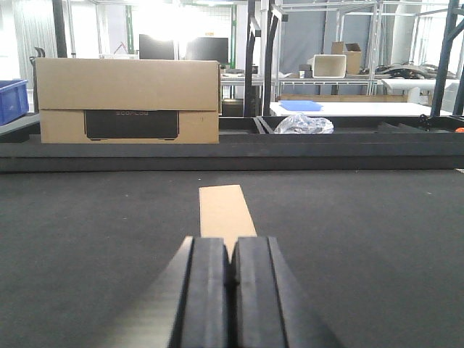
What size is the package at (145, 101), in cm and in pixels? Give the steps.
Physical size ≈ 47.2 cm
Endpoints: (38, 100), (219, 103)
Size in pixels = √((219 - 38)² + (103 - 100)²) = 181 px
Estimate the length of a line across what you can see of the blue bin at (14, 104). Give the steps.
Physical size ≈ 18.9 cm
Endpoints: (14, 80), (14, 119)
Size in pixels = 119 - 80 = 39 px
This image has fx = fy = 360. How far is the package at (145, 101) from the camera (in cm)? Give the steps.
Depth = focal length × physical size / size in pixels = 360 × 47.2 / 181 = 93.9 cm
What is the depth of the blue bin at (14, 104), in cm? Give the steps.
Depth = focal length × physical size / size in pixels = 360 × 18.9 / 39 = 174.5 cm
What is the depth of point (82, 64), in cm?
93.0
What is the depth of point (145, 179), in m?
0.923
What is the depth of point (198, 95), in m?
0.968
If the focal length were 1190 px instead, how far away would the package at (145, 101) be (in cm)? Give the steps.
Depth = focal length × physical size / size in pixels = 1190 × 47.2 / 181 = 310.3 cm
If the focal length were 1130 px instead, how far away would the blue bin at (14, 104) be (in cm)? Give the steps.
Depth = focal length × physical size / size in pixels = 1130 × 18.9 / 39 = 547.6 cm
